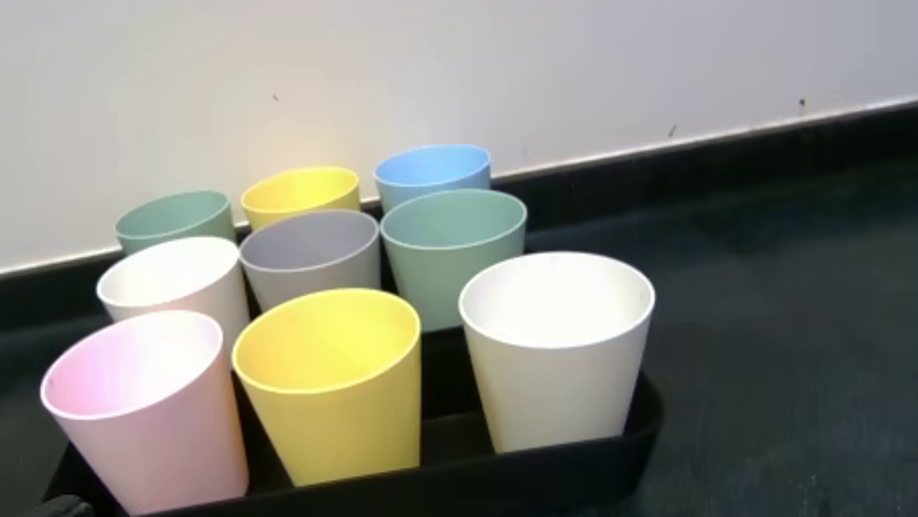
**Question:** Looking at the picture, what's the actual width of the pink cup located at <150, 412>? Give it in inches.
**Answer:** 2.6 inches

